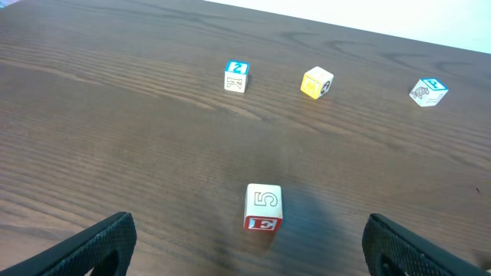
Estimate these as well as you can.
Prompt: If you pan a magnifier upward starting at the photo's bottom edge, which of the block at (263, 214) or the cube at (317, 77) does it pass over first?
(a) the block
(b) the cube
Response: a

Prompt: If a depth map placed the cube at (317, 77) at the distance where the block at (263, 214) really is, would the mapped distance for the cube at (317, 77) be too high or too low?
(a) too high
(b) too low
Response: b

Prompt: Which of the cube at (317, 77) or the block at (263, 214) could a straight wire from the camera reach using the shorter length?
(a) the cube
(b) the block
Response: b

